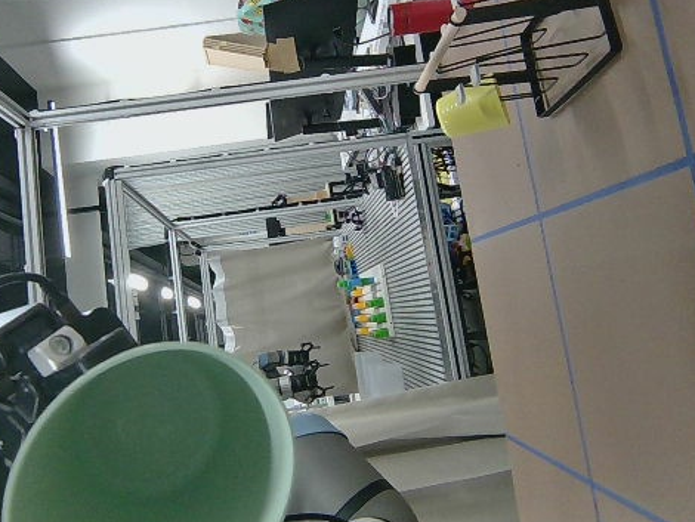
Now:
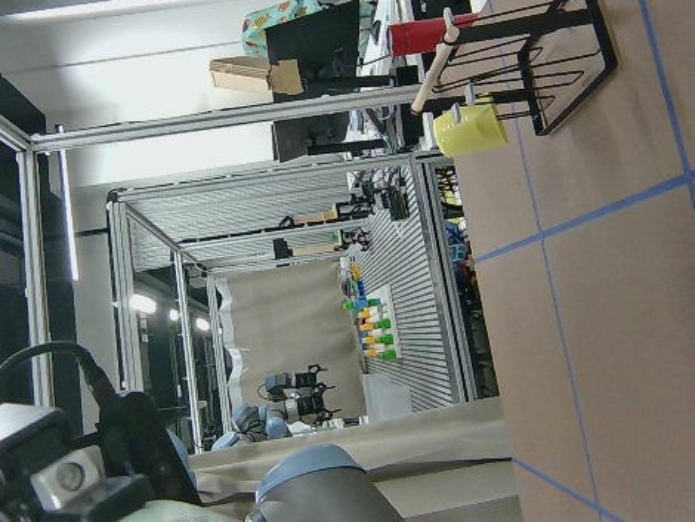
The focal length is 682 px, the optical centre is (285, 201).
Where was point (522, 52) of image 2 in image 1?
[525, 33]
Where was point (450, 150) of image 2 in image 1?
[453, 130]
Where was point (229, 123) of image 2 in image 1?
[226, 101]
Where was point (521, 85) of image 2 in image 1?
[523, 66]
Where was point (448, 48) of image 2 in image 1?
[454, 28]
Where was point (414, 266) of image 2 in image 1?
[409, 246]
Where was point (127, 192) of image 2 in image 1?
[124, 170]
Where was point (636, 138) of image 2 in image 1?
[639, 120]
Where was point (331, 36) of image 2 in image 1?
[329, 14]
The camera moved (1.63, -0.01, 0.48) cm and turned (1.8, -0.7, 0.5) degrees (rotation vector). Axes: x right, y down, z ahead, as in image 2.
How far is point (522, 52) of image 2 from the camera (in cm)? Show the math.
Match in image 1: (525, 33)
Lens distortion: small
With the camera's turn undone = (525, 33) rotated by (-1.8, 0.7, -0.5) degrees = (531, 53)
Shift in x = 531 - 522 = 9 px, too small to triangulate
Depth ≈ 98.9 cm
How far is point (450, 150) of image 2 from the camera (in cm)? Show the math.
Match in image 1: (453, 130)
Lens distortion: small
With the camera's turn undone = (453, 130) rotated by (-1.8, 0.7, -0.5) degrees = (461, 150)
Shift in x = 461 - 450 = 11 px
Pixels from centre = 461 - 285 = 176 px
Depth = (focal length · move right - pixels from centre · move ahead) / shift = (682 · 1.63 - 176 · 0.48) / 11 = (1111.66 - 84.48) / 11 = 1027.18 / 11 = 93.4 cm
